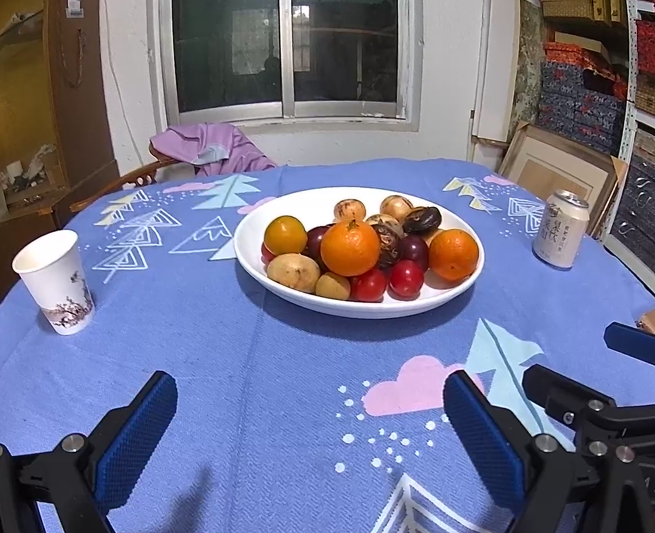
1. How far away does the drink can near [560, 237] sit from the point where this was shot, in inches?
approximately 13.0 inches
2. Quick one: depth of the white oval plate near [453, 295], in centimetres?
approximately 24.4 centimetres
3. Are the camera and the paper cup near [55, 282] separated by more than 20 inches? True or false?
false
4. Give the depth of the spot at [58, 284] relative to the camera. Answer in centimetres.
approximately 21.3 centimetres
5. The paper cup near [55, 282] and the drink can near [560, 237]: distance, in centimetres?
approximately 54.0 centimetres
